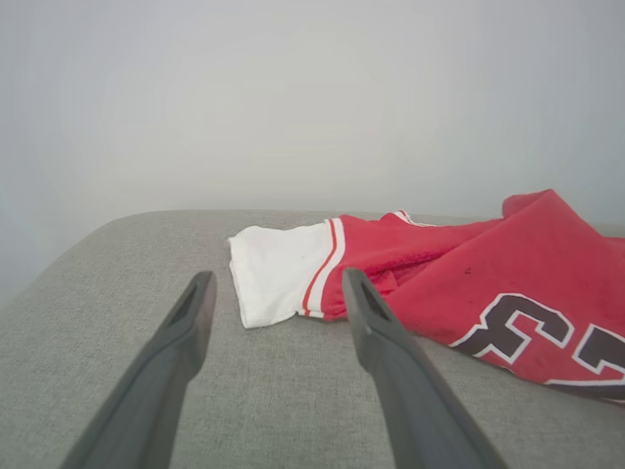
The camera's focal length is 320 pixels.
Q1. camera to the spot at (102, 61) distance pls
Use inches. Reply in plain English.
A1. Around 17.7 inches.

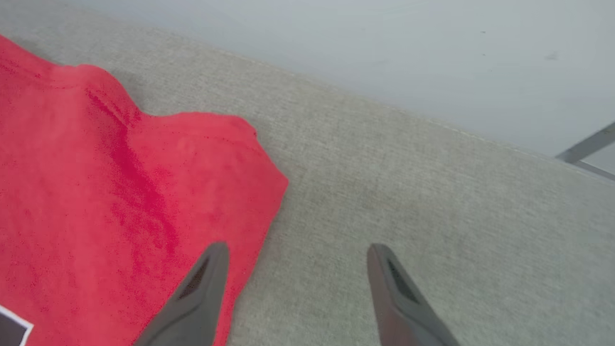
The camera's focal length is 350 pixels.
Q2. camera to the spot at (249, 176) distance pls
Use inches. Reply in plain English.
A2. Around 8.5 inches.

